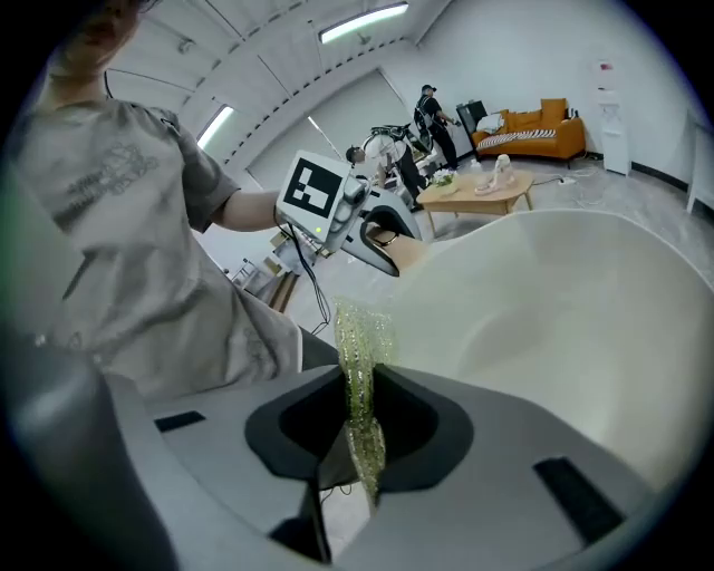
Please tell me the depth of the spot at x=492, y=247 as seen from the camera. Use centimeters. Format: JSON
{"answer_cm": 16.7}

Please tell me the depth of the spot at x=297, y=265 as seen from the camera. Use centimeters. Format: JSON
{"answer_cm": 341.1}

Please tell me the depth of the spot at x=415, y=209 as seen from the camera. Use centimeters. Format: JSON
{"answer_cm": 243.3}

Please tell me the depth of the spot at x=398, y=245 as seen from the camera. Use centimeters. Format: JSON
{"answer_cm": 23.3}

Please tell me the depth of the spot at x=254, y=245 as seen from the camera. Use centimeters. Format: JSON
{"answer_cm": 342.4}

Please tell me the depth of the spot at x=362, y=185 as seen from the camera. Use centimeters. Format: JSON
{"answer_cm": 18.4}

